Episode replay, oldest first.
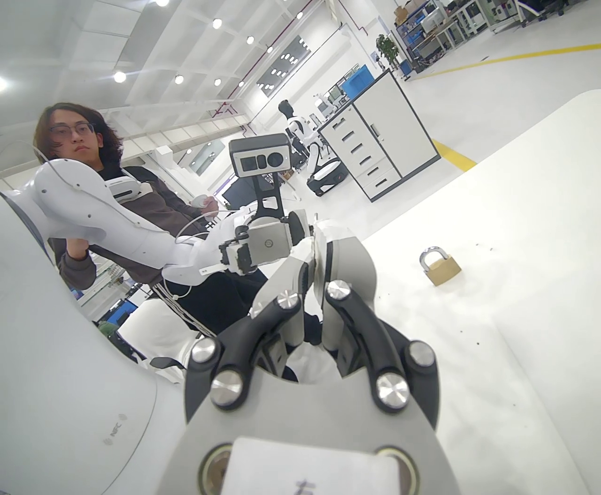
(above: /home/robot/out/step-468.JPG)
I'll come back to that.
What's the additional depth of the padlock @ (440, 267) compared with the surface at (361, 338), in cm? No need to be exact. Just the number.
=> 25
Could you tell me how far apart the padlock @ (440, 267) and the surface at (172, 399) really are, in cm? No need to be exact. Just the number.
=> 46
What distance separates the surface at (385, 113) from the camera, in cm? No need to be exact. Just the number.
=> 176
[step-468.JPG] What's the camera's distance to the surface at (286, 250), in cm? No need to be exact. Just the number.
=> 24
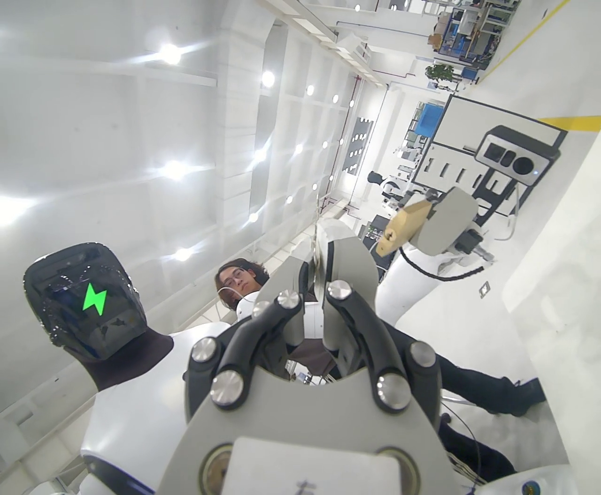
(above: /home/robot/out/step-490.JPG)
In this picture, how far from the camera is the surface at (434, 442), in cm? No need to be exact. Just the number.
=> 5
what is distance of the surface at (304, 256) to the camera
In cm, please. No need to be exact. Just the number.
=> 13
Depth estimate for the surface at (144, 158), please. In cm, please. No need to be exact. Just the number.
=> 305
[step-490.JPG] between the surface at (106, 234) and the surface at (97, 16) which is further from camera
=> surface at (106, 234)
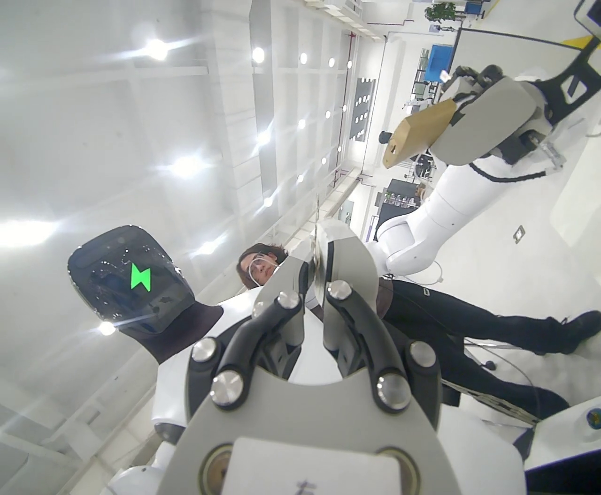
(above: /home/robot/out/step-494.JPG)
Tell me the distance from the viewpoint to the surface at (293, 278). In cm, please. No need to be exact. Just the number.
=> 10
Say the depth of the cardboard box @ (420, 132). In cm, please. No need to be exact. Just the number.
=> 14
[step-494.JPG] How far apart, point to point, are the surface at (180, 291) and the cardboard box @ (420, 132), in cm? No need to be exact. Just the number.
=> 49
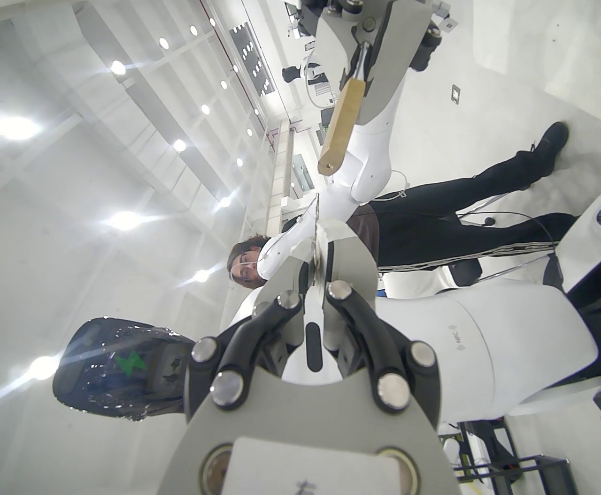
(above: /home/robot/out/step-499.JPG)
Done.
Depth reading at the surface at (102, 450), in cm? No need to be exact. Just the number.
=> 246
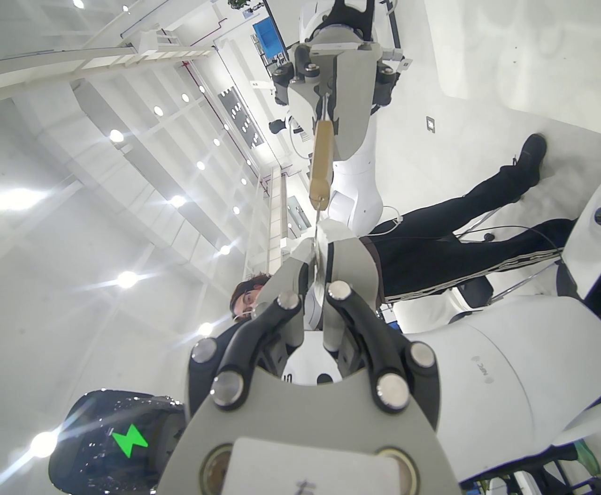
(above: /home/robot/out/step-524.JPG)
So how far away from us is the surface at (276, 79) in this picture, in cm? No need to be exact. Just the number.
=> 16
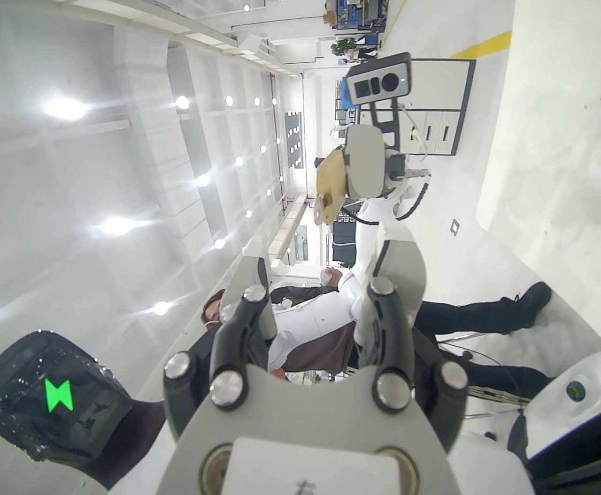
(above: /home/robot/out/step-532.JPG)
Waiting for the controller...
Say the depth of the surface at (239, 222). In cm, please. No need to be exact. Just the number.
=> 701
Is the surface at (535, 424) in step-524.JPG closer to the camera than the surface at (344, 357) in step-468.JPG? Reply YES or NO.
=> NO.
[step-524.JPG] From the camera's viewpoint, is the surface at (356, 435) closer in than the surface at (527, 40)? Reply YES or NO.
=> YES.
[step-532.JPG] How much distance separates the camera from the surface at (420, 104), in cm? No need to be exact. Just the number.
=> 183
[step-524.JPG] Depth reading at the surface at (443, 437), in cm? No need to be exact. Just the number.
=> 27
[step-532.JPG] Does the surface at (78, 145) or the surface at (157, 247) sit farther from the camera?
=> surface at (157, 247)
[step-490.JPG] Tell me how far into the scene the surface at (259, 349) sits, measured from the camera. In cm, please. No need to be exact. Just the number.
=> 8
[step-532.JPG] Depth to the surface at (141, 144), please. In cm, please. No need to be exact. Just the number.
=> 358
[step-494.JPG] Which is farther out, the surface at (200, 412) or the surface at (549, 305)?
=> surface at (549, 305)
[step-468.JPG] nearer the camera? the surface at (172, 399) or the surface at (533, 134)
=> surface at (172, 399)
